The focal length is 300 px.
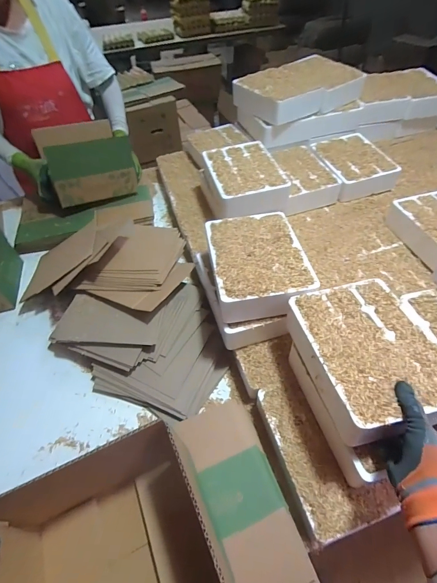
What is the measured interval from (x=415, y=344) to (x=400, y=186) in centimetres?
77.3

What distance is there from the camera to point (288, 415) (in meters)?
0.564

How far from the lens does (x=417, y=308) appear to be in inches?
20.98

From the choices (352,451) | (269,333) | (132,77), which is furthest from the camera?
(132,77)

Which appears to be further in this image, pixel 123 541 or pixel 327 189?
pixel 327 189

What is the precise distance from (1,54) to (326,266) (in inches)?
43.82

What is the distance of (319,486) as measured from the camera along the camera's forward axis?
48.6 centimetres

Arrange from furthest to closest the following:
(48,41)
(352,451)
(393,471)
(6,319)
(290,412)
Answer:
1. (48,41)
2. (6,319)
3. (290,412)
4. (352,451)
5. (393,471)

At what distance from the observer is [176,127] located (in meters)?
2.079

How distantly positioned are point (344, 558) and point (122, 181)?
1.559m

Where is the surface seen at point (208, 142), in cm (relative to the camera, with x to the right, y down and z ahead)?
(-3.8, -54.8, 112.0)

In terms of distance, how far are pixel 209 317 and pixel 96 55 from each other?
3.423 feet

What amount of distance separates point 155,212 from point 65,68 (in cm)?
52.8

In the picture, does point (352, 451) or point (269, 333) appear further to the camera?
point (269, 333)

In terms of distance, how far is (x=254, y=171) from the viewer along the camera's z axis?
0.846m

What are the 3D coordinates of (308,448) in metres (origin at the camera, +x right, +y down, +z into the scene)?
(0.158, 0.274, 0.533)

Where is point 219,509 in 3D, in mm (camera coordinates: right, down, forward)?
(2, 346, 484)

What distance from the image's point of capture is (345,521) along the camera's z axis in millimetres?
460

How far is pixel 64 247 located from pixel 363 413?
0.941 m

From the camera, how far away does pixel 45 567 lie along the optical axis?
0.447 meters

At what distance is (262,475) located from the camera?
512 millimetres

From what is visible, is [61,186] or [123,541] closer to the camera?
[123,541]

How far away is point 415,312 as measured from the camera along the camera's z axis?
20.57 inches
